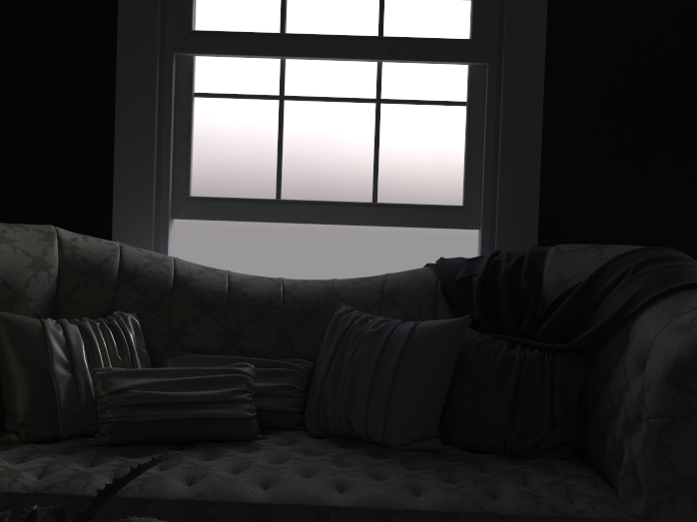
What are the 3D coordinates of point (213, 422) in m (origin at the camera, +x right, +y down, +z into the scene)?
(-0.43, 0.52, 2.83)

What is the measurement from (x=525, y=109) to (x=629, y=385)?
1.58 m

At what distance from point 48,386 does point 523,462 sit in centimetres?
153

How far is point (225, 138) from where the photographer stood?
394 centimetres

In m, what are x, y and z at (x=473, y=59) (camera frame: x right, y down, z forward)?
(0.54, -0.87, 3.82)

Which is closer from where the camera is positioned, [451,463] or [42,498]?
[42,498]

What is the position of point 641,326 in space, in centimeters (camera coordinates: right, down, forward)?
(87, 20, 263)

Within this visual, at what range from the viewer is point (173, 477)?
2.47 m

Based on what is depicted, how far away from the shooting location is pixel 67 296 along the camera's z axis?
3.23 meters

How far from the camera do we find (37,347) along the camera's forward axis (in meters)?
2.91

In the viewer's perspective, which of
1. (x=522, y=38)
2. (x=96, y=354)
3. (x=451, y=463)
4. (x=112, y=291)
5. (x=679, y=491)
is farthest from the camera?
(x=522, y=38)

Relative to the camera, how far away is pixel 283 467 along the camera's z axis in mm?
2578

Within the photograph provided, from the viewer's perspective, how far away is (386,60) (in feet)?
12.6

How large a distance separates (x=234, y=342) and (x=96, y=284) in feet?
1.79

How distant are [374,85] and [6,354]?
1.93 metres

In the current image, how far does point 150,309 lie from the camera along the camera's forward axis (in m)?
3.27

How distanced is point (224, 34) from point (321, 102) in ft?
1.67

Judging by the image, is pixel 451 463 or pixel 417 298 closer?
pixel 451 463

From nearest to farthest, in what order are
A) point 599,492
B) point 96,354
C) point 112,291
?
point 599,492
point 96,354
point 112,291

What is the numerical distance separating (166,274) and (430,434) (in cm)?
118

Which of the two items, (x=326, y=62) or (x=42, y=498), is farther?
(x=326, y=62)

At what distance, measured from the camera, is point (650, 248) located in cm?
294

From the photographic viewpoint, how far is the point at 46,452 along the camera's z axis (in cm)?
267
